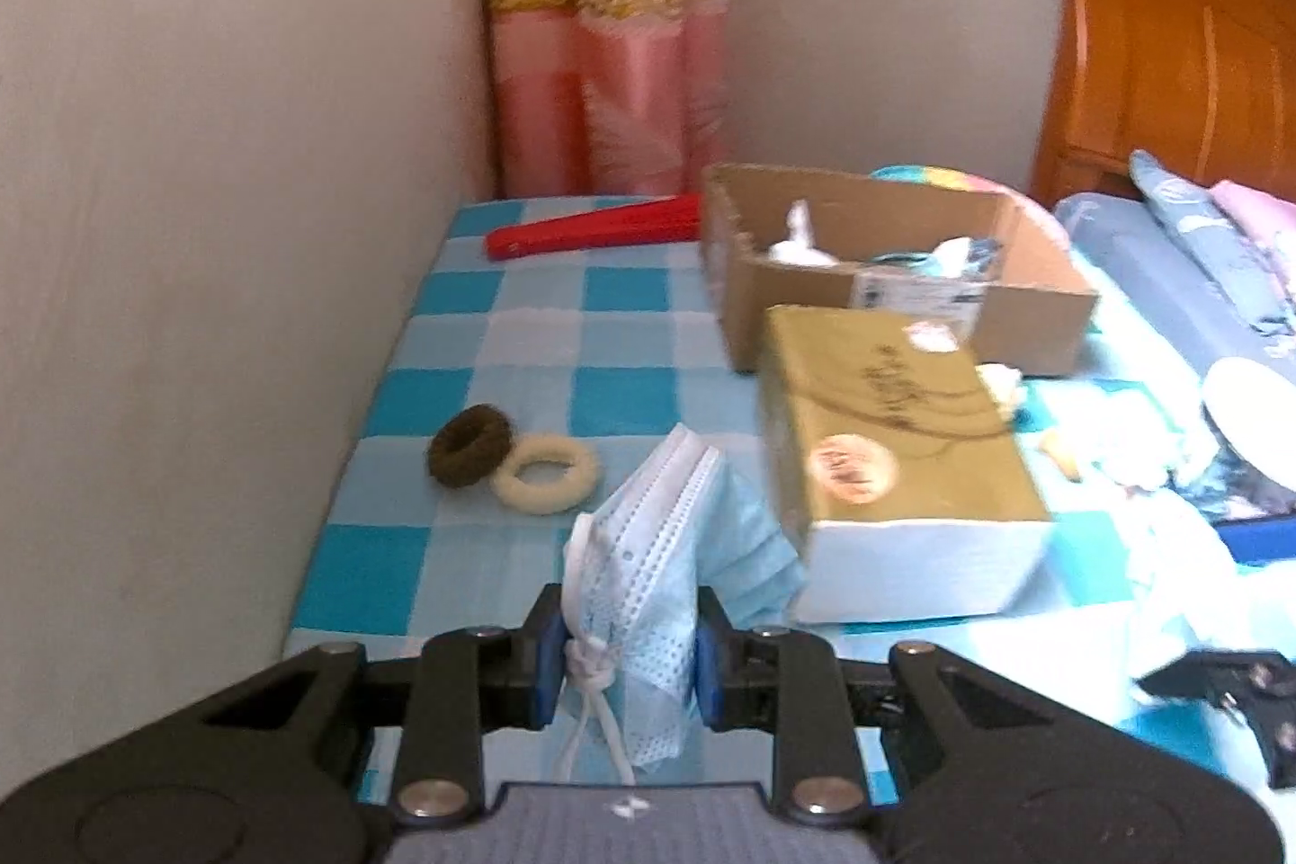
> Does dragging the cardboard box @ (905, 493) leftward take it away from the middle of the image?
No
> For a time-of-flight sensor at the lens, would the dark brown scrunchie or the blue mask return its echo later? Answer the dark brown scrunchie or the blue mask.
The dark brown scrunchie
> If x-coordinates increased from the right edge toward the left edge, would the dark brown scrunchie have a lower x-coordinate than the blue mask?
No
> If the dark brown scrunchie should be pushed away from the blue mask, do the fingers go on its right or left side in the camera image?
Right
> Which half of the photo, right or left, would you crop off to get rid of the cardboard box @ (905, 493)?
Right
